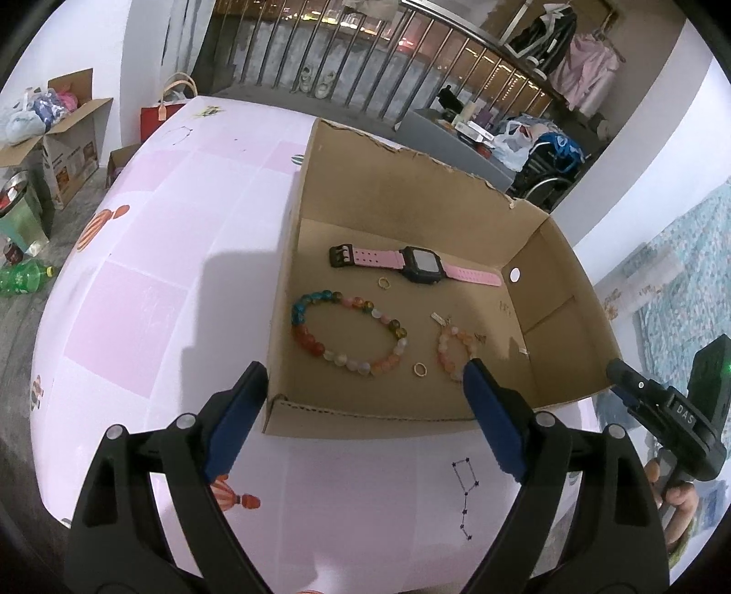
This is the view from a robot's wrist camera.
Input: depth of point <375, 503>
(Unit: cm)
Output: 15.6 cm.
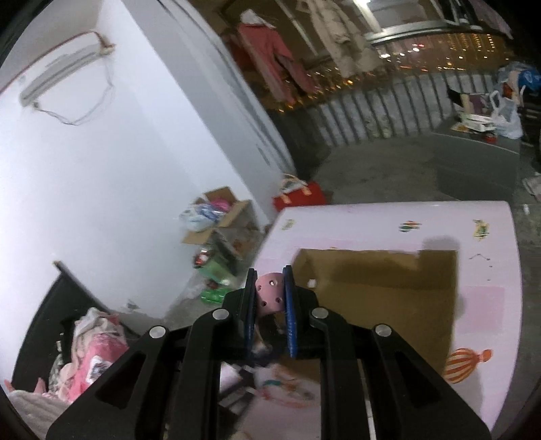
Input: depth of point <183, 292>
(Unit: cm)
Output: 159.2 cm.
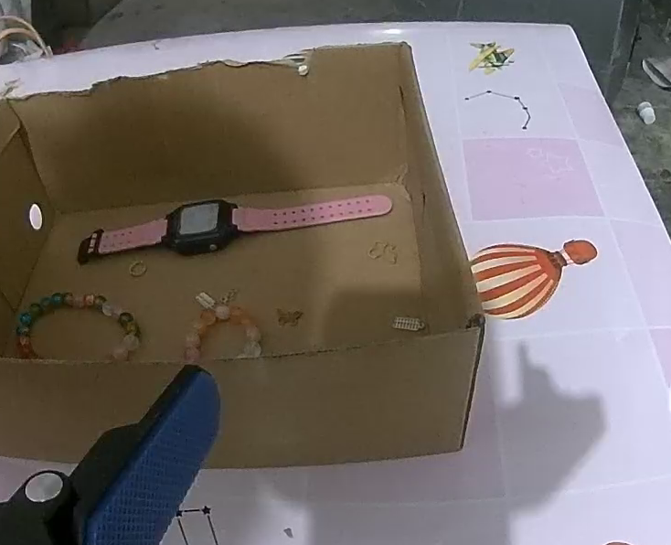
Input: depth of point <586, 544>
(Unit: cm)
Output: 23.0 cm.
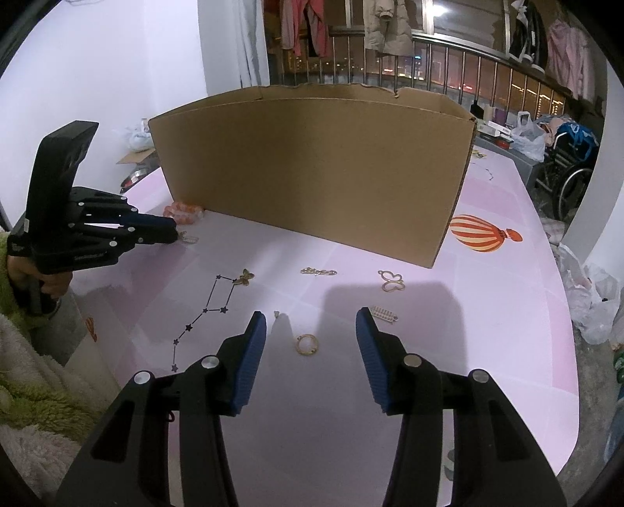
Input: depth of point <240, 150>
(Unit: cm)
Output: 16.5 cm.
